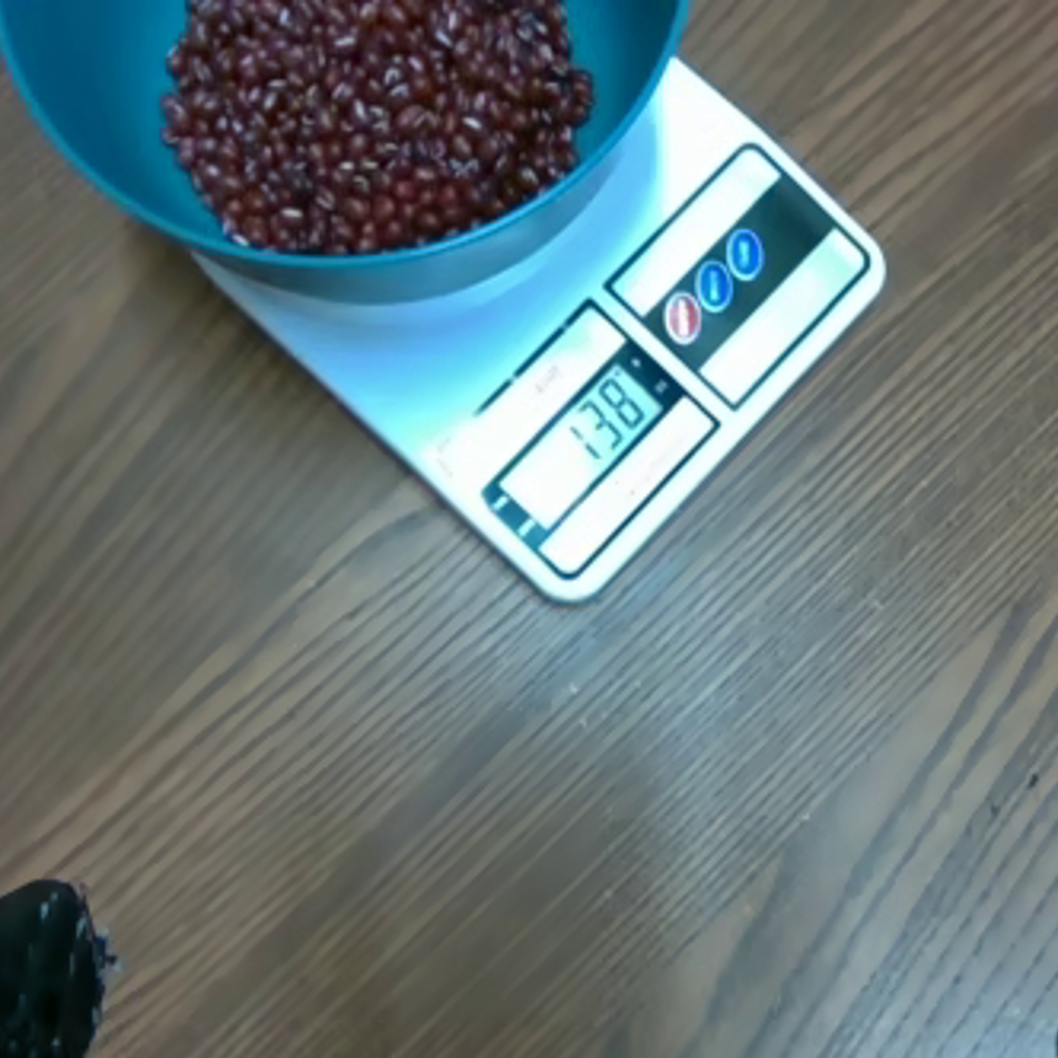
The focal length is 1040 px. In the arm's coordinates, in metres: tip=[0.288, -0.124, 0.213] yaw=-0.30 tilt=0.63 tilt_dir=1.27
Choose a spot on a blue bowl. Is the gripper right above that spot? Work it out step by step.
Blue bowl: pixel (71, 74)
Going straight down, the gripper lands at: (591, 817)
Gap right in the image ≈ -0.133 m
Gap up in the image ≈ 0.183 m
Image right, in the arm's axes = (cos(yaw), sin(yaw)) = (cos(-0.30), sin(-0.30)) = (0.955, -0.296)
Image up, in the arm's axes = (-sin(yaw), cos(yaw)) = (0.296, 0.955)
Move = gap right × image right + gap up × image up = -0.133 × (0.955, -0.296) + 0.183 × (0.296, 0.955) = (-0.073, 0.214) m
Target = tip + move = (0.288, -0.124) + (-0.073, 0.214) = (0.215, 0.090) m
Distance to move = √((-0.073)² + 0.214²) = 0.226 m
Lined up (within 0.02 m)? 0.226 ≥ 0.02, so no
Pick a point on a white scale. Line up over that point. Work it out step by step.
White scale: pixel (568, 384)
Going straight down, the gripper lands at: (591, 817)
Gap right in the image ≈ -0.008 m
Gap up in the image ≈ 0.128 m
Image right, in the arm's axes = (cos(yaw), sin(yaw)) = (cos(-0.30), sin(-0.30)) = (0.955, -0.296)
Image up, in the arm's axes = (-sin(yaw), cos(yaw)) = (0.296, 0.955)
Move = gap right × image right + gap up × image up = -0.008 × (0.955, -0.296) + 0.128 × (0.296, 0.955) = (0.030, 0.125) m
Target = tip + move = (0.288, -0.124) + (0.030, 0.125) = (0.318, 0.001) m
Distance to move = √(0.030² + 0.125²) = 0.129 m
Lined up to begin with (within 0.02 m)? 0.129 ≥ 0.02, so no
